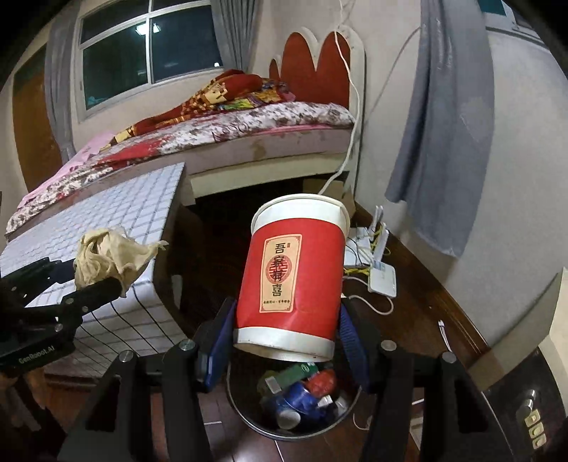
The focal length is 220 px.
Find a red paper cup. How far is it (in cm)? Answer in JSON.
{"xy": [290, 291], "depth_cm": 9.4}
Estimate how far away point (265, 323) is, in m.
0.09
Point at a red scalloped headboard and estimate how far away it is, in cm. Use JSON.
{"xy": [326, 84], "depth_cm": 86.6}
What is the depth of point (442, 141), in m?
0.35
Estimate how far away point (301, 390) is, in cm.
40.0
